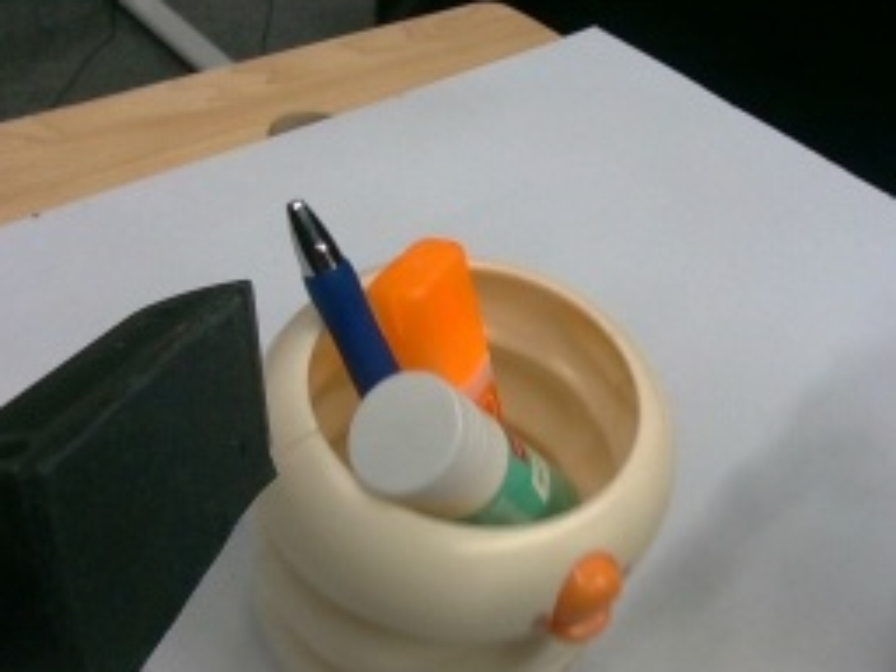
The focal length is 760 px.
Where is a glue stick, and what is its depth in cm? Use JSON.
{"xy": [439, 460], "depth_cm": 14.8}
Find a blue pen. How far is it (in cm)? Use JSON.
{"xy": [330, 278], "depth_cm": 16.9}
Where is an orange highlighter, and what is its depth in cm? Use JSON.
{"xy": [421, 292], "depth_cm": 17.8}
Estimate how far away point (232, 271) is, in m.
0.32
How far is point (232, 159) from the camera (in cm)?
36.8
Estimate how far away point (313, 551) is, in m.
0.15
